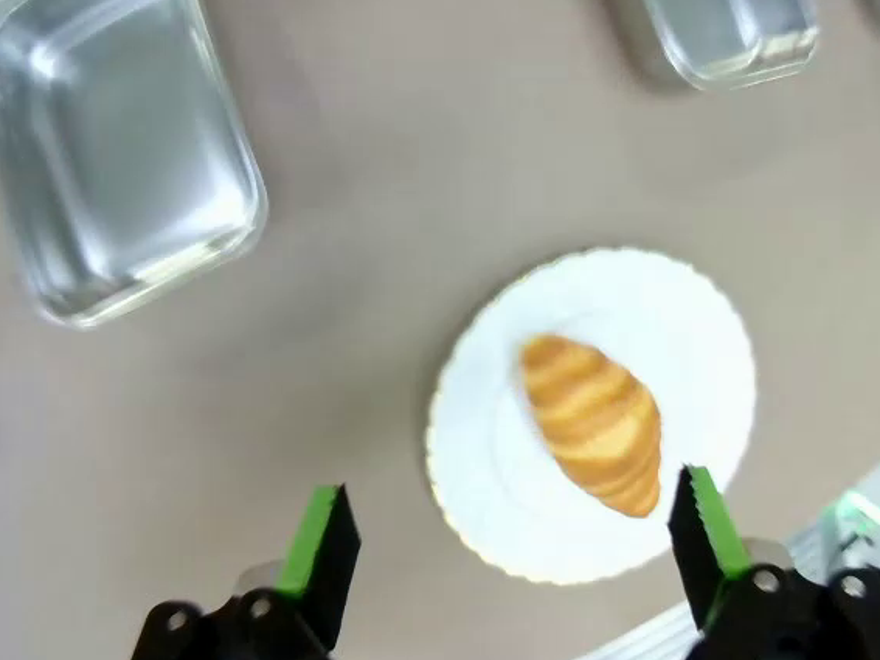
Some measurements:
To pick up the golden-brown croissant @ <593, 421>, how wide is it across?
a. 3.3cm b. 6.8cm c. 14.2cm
b
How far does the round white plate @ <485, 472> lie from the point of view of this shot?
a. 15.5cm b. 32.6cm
b
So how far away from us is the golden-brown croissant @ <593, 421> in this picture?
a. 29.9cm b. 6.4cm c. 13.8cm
a
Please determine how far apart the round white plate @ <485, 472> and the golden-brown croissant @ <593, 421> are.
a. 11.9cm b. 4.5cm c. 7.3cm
c
